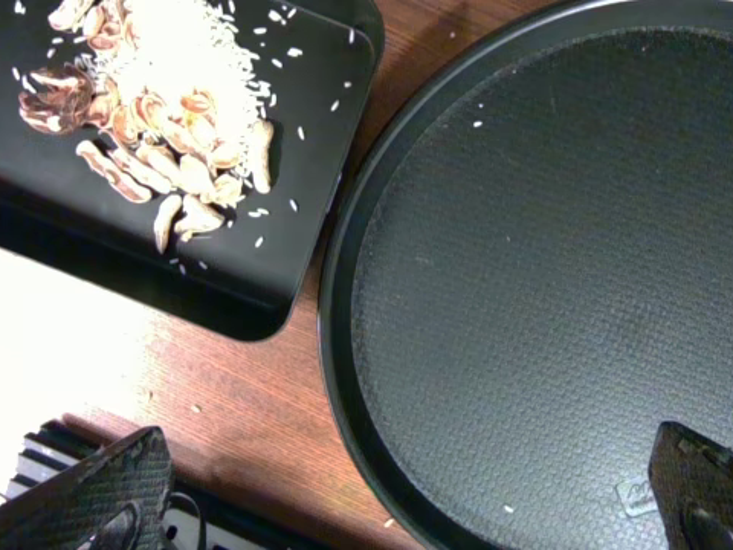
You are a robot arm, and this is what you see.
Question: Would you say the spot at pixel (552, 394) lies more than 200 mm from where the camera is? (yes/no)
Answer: yes

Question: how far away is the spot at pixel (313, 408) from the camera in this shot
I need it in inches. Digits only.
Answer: 12.6

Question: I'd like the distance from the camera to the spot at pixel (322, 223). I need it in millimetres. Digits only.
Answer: 293

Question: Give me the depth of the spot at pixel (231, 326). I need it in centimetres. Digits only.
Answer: 29.0

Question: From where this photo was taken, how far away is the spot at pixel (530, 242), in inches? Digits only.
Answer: 11.0

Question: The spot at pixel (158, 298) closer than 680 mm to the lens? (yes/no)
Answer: yes

